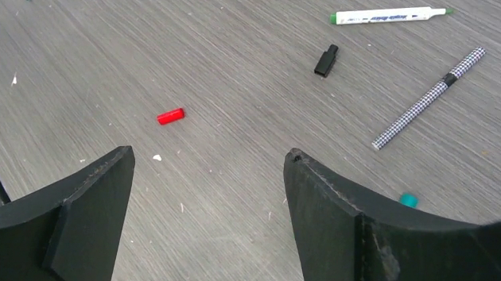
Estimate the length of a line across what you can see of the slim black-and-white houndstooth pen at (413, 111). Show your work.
Actual size ~ 12.9 cm
Opposite edges: (374, 147), (482, 49)
Size in the image = sqrt((482 - 374)**2 + (147 - 49)**2) = 146 px
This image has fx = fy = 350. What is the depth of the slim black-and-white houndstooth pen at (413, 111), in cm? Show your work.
Distance from the camera = focal length * actual size / size in the image = 350 * 12.9 / 146 = 30.9 cm
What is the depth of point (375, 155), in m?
0.320
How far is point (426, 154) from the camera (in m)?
0.306
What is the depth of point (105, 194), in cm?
11.4
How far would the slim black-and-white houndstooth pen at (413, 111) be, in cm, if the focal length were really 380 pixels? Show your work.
Distance from the camera = focal length * actual size / size in the image = 380 * 12.9 / 146 = 33.6 cm
